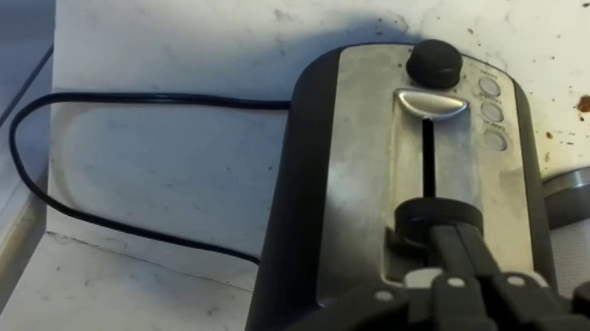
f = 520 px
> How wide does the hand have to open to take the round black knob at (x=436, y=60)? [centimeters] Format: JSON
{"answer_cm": 2.7}
